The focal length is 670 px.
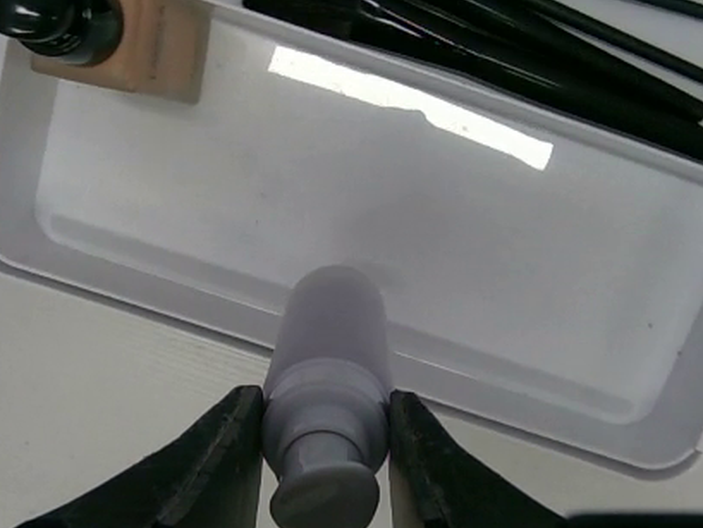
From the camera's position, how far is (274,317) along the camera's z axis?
26.4cm

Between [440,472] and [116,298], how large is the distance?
0.169 m

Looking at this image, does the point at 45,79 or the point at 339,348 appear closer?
the point at 339,348

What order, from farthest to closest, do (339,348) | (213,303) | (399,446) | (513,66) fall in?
(213,303), (513,66), (339,348), (399,446)

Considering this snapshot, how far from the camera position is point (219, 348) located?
0.273m

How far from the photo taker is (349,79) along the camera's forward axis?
9.88 inches

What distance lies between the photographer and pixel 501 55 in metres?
0.237

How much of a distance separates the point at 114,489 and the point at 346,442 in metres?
0.047

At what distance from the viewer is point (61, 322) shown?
274mm

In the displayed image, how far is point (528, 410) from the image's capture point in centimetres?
25.9

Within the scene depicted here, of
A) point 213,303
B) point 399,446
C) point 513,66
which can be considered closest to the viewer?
point 399,446

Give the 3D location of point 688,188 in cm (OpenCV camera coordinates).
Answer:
(12.5, -2.8, 25.1)

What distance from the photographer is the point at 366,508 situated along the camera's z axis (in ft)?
0.378

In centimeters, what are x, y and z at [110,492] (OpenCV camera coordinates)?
(-3.2, 3.0, 8.6)

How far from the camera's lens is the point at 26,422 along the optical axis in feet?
0.926

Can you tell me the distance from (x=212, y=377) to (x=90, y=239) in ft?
0.238

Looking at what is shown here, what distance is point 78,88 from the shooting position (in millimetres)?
256

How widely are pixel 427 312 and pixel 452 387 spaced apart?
31mm

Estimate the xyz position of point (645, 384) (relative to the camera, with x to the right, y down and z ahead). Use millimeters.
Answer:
(117, 48, 263)

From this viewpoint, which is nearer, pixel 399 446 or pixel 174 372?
pixel 399 446

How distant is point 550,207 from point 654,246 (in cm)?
4.2

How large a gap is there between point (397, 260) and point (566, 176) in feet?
0.229

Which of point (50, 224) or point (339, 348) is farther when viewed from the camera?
point (50, 224)
